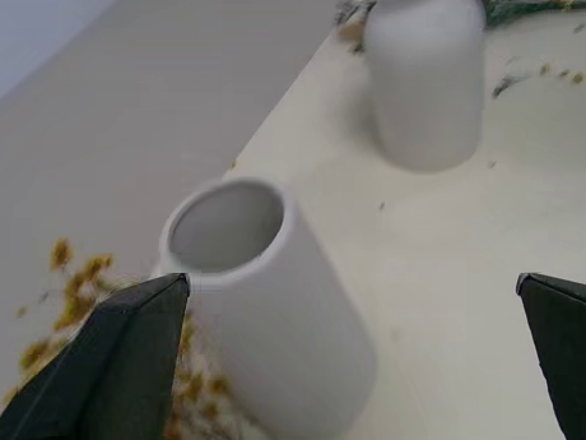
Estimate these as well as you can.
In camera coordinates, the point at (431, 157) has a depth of 34.9 centimetres.
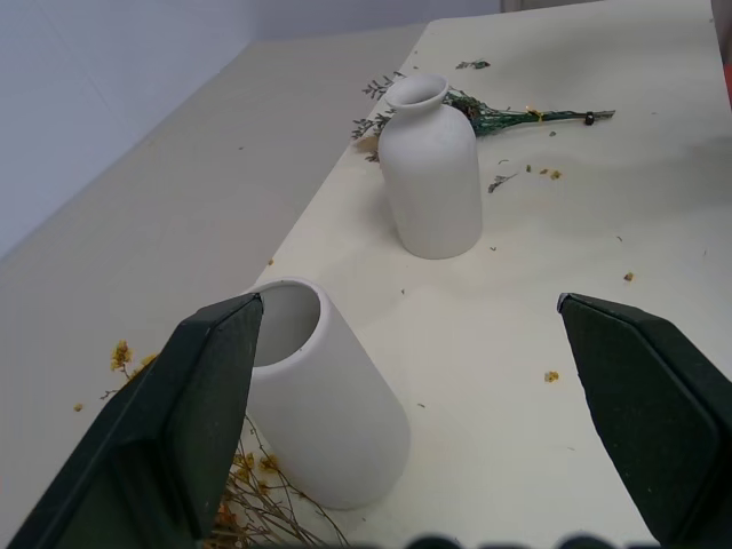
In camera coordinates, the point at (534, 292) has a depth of 32.6 centimetres.
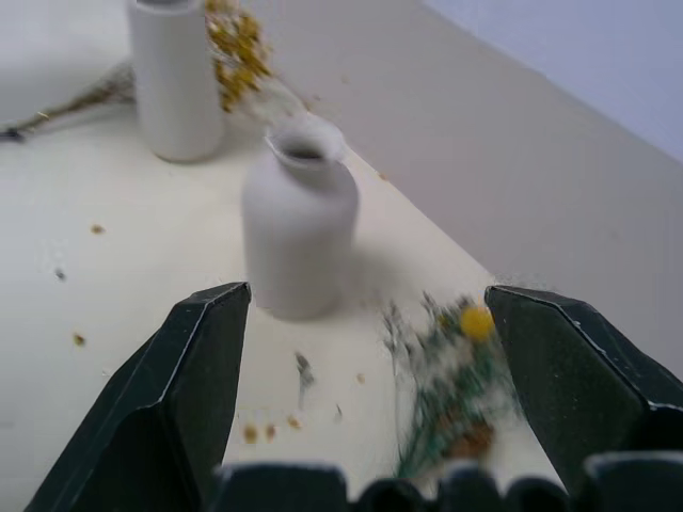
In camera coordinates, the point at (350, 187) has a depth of 25.9 centimetres.
